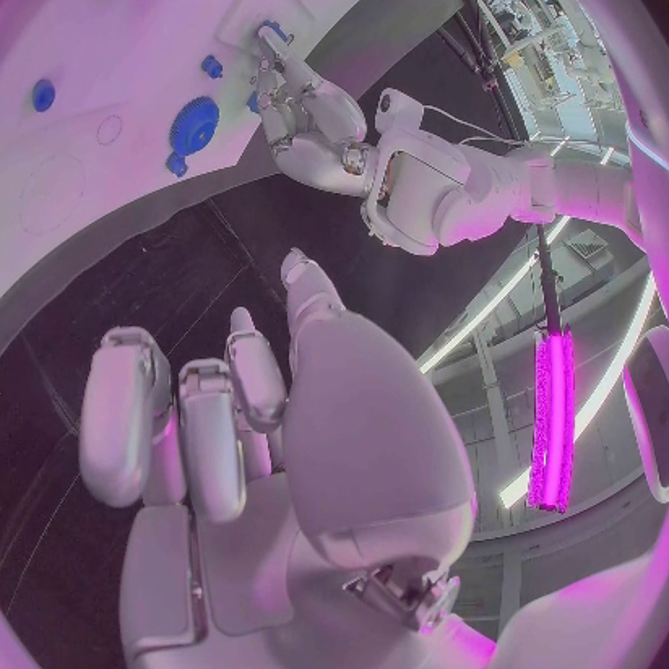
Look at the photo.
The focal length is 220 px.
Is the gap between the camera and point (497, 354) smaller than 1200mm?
No
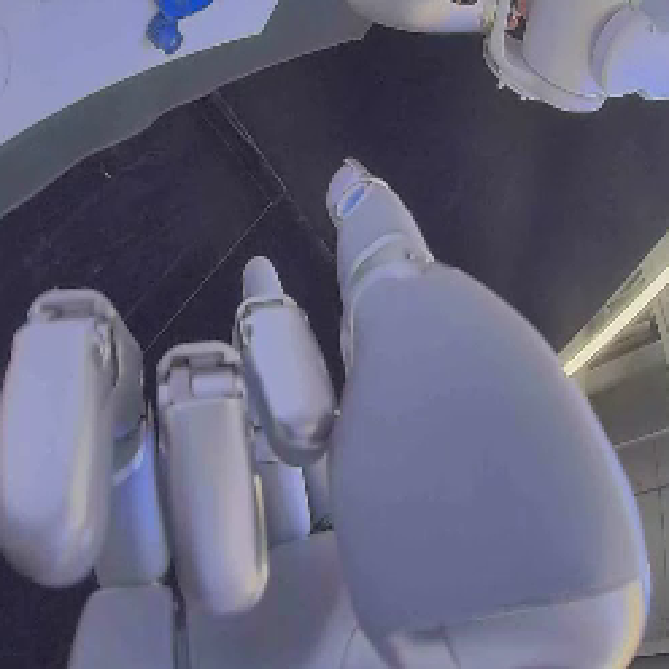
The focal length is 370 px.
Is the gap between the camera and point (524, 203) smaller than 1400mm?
Yes
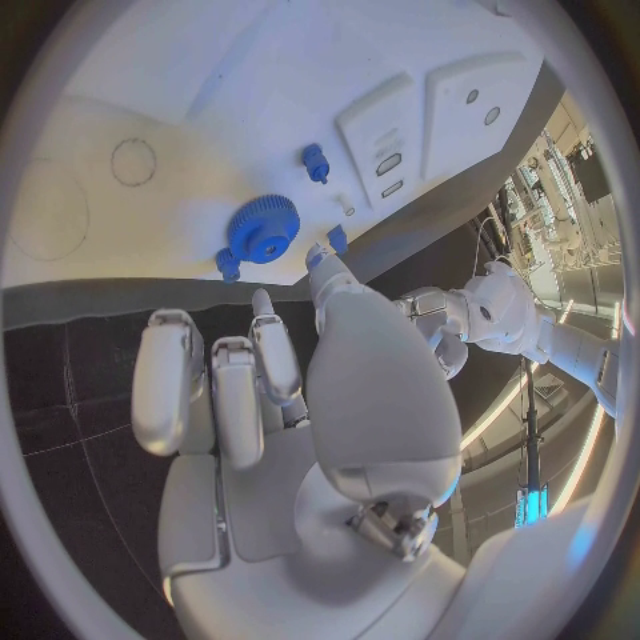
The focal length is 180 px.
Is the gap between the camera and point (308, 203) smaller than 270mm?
Yes
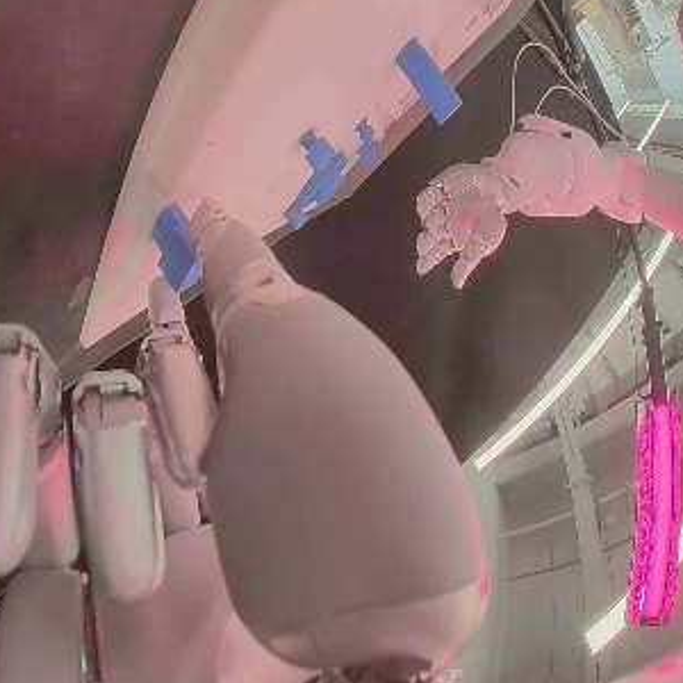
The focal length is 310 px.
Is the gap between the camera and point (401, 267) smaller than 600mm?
No
